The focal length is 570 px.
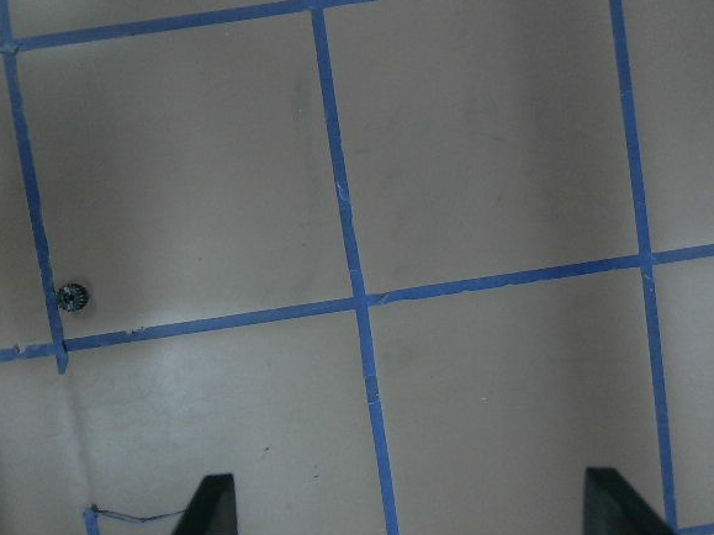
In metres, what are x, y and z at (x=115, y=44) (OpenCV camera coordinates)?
(-0.189, -0.174, 0.454)

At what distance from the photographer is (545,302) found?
1.548ft

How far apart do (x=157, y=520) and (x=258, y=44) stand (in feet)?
1.304

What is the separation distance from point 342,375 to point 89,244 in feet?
0.751

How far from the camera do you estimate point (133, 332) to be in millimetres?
467

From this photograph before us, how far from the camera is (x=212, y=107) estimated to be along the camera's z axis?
18.02 inches

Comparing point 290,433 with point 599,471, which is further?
point 290,433

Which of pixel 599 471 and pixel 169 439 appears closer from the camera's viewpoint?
pixel 599 471

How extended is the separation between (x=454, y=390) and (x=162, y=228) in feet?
0.893

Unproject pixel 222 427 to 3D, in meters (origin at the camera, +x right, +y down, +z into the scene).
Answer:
(-0.111, 0.132, 0.473)

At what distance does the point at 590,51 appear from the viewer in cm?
46.1

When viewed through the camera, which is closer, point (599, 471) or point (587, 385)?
point (599, 471)

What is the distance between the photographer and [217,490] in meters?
0.134

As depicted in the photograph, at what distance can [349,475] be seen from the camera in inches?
18.78

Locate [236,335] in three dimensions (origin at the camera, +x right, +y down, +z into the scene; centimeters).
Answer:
(-9.9, 5.6, 46.9)

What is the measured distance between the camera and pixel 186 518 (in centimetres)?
12.2

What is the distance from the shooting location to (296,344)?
47.0cm

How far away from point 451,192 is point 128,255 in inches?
10.43

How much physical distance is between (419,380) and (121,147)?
305 millimetres

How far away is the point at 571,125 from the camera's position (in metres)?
0.464

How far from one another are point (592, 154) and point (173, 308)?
14.28 inches
